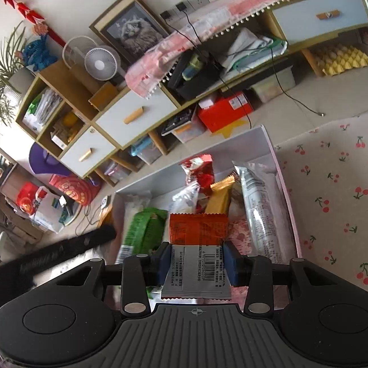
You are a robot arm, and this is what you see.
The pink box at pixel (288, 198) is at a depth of 15 centimetres.
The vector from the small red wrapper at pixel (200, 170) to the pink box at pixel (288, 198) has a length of 12 centimetres.
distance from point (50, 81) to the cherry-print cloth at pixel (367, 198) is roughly 114 centimetres
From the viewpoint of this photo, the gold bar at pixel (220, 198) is 20 centimetres away.
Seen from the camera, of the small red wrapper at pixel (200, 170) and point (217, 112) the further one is point (217, 112).
